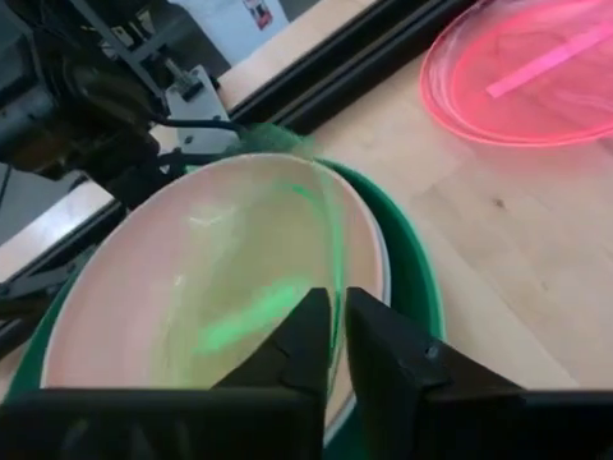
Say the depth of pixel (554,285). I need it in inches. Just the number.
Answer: 7.2
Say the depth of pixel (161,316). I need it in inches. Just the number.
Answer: 9.8
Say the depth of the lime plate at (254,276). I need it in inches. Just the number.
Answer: 9.4
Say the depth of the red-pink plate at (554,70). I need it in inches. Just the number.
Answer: 9.7
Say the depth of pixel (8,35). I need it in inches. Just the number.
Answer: 9.0
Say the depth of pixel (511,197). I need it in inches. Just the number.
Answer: 8.5
